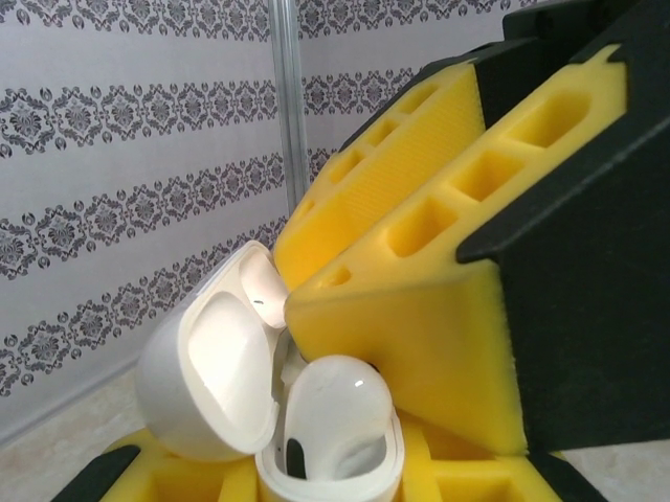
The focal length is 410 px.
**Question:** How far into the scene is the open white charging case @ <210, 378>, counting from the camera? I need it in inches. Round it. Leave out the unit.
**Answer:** 2

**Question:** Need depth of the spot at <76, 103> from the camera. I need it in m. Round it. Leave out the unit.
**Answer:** 0.50

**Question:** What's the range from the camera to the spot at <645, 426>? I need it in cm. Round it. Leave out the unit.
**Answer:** 6

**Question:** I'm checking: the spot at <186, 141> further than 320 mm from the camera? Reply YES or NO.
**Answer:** YES

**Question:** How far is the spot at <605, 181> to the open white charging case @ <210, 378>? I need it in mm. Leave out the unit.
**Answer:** 54

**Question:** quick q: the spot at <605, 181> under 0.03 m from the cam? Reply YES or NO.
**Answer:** NO

